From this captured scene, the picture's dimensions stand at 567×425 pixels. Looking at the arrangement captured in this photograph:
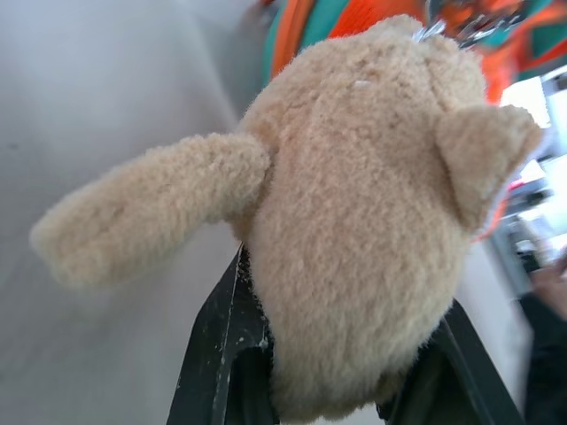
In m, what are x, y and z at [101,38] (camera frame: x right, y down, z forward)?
(-0.065, -0.063, 0.123)

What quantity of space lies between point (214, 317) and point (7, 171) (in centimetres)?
6.9

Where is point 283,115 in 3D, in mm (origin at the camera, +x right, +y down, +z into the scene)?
(0, -20, 71)

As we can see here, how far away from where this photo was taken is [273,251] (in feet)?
0.203

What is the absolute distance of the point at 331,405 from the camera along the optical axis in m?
0.061

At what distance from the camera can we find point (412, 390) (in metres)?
0.061

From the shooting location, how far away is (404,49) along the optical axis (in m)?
0.073

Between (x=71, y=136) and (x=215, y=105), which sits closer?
(x=71, y=136)

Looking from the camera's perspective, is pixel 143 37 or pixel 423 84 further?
pixel 143 37

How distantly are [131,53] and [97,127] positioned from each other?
3.9 centimetres

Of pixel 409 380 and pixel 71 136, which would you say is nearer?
pixel 409 380

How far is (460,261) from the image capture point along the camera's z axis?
0.195 feet

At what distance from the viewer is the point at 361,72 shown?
6.9cm

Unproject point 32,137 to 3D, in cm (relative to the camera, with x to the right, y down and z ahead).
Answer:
(-6.9, -2.1, 9.5)

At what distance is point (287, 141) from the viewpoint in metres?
0.068

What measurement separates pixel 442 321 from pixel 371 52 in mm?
54

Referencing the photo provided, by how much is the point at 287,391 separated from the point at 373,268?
0.089 feet

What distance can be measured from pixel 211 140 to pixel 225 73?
4.57 inches

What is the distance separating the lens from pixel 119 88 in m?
0.121

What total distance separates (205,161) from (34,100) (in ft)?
0.243

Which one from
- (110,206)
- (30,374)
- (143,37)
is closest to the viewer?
(110,206)

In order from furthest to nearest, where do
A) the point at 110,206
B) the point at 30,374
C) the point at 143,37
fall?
the point at 143,37, the point at 30,374, the point at 110,206

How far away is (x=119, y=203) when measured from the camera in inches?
2.11
